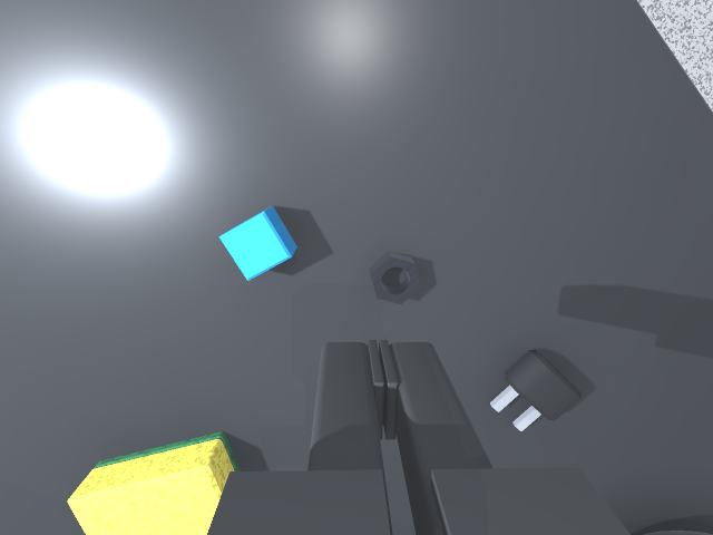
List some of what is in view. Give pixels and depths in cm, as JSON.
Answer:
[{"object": "sponge", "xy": [156, 489], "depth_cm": 23.3}, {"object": "block", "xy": [260, 243], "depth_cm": 20.1}, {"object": "plug", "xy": [537, 389], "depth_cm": 23.6}]

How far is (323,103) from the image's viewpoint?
0.210 m

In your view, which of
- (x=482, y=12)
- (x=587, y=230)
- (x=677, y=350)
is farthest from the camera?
(x=677, y=350)

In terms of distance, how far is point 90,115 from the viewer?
0.208 m

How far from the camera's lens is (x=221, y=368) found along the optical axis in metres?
0.249

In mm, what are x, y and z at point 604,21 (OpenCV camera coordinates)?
(128, -127, 203)

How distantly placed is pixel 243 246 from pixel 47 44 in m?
0.142

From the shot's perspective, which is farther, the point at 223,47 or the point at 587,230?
the point at 587,230

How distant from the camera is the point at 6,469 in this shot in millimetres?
264

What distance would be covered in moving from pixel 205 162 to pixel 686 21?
1.154 m

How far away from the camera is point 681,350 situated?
0.840ft

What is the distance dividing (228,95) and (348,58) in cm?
6.5

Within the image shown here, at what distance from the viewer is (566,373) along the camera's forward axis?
258 mm

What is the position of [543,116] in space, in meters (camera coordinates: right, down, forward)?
(0.102, -0.083, 0.215)

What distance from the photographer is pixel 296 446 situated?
0.267 metres

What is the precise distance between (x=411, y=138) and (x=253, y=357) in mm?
162

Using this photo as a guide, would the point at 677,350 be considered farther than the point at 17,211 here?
Yes

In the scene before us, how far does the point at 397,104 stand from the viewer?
0.692ft
